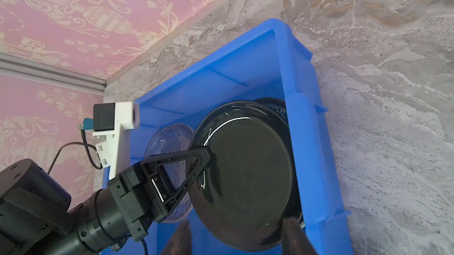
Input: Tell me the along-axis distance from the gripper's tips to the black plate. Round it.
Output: 16 centimetres
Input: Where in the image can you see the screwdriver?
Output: I can't find the screwdriver in this picture.
